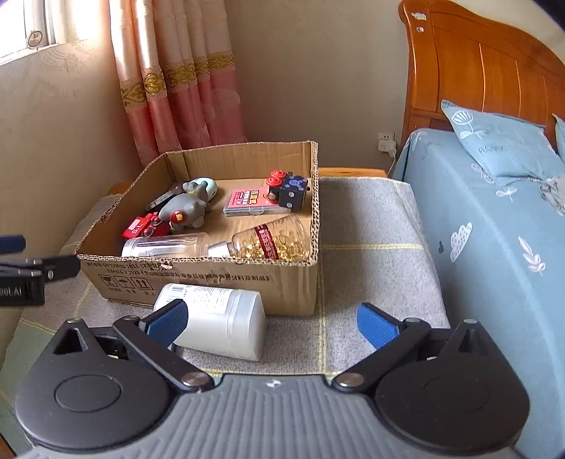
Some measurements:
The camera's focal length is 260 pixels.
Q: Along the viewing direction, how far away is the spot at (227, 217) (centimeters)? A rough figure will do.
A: 34 centimeters
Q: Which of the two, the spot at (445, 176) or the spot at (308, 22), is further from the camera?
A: The spot at (308, 22)
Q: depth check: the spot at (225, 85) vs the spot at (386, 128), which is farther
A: The spot at (386, 128)
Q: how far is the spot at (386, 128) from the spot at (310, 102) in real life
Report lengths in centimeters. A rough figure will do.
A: 38 centimeters
